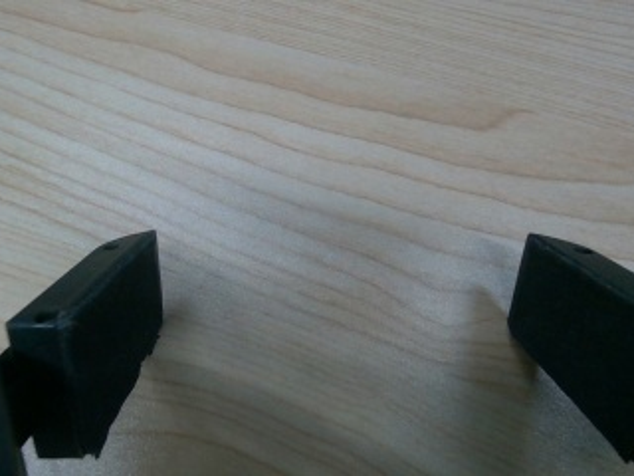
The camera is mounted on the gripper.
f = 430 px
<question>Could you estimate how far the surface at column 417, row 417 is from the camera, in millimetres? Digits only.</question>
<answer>92</answer>
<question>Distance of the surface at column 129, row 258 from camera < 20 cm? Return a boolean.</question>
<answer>True</answer>
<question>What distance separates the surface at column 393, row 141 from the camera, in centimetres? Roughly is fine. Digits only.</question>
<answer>13</answer>
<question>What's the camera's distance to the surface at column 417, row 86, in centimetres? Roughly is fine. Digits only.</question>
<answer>14</answer>
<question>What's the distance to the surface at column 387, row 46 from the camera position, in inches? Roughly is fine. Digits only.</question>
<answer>6</answer>
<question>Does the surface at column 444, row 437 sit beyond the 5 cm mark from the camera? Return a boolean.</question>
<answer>True</answer>
